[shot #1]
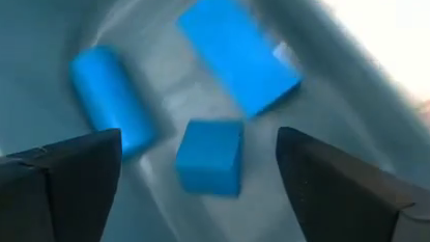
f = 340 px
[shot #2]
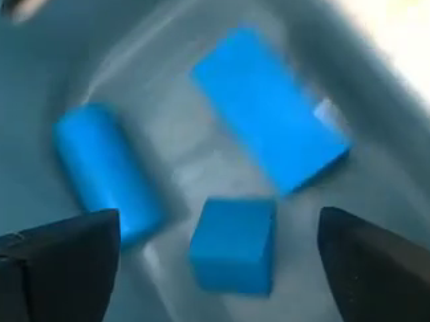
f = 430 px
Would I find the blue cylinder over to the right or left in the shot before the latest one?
left
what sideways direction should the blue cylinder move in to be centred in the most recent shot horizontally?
right
